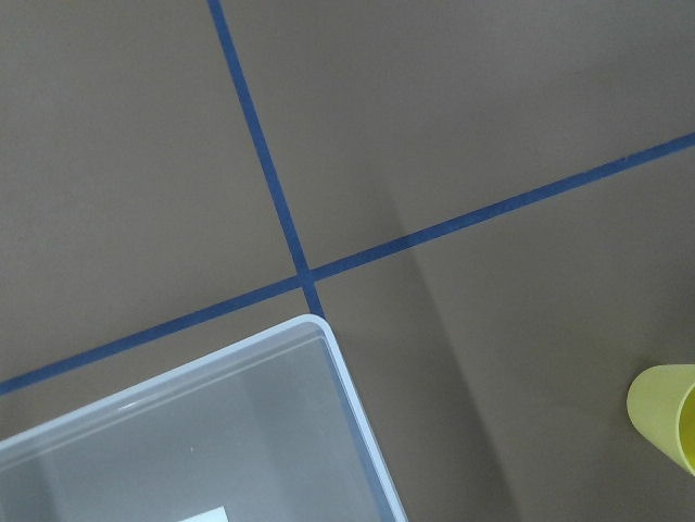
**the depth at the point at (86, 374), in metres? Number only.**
0.403

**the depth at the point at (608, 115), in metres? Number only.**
0.400

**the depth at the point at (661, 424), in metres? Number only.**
0.331

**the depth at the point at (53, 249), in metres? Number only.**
0.414

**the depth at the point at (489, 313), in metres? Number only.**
0.391

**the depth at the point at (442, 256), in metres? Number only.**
0.397

